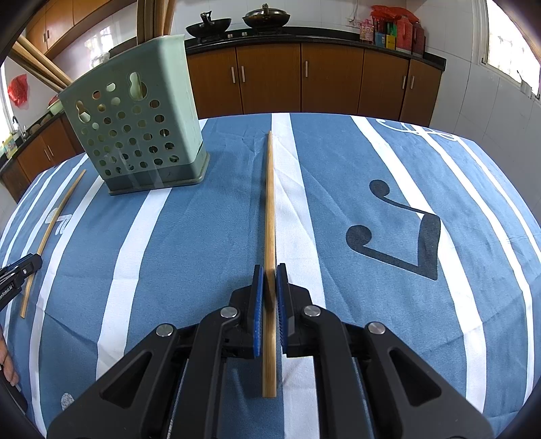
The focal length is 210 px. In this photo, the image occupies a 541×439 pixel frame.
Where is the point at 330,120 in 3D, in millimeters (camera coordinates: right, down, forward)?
(94, -154, 290)

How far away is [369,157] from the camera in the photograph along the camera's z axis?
22.3 centimetres

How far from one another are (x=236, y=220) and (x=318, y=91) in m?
1.334

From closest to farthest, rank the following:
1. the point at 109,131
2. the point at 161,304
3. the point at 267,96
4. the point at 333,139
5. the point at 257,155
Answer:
1. the point at 161,304
2. the point at 109,131
3. the point at 257,155
4. the point at 333,139
5. the point at 267,96

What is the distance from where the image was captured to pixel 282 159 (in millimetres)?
219

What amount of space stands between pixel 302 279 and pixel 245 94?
1320 mm

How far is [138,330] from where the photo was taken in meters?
0.106

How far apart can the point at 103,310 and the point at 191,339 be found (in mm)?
110

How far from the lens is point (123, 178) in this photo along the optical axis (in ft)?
0.611

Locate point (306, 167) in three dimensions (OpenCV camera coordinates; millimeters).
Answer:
(37, -54, 209)

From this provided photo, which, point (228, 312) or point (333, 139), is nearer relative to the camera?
point (228, 312)

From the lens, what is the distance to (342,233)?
0.501ft

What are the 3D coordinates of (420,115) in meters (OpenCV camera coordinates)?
(1.226, -0.852, 1.227)

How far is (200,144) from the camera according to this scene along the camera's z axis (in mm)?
203

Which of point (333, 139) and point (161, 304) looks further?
point (333, 139)

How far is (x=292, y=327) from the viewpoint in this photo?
0.073 m

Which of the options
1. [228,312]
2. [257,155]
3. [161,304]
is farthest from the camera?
[257,155]

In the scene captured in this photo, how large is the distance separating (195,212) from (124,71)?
0.140m

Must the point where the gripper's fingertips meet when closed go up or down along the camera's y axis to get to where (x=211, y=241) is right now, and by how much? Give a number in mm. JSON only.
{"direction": "up", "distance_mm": 20}

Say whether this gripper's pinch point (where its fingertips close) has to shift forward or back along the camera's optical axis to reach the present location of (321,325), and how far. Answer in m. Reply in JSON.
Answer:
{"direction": "back", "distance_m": 0.059}

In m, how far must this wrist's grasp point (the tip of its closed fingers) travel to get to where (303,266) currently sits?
0.023

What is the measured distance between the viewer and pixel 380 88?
1.106 m

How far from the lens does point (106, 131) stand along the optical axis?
140 millimetres

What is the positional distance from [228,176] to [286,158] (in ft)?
0.216

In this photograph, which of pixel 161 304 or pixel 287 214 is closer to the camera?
pixel 161 304

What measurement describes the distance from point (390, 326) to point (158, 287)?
15.9 cm

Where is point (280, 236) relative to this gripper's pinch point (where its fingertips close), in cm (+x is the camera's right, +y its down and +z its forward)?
(0.6, -2.4, 2.4)
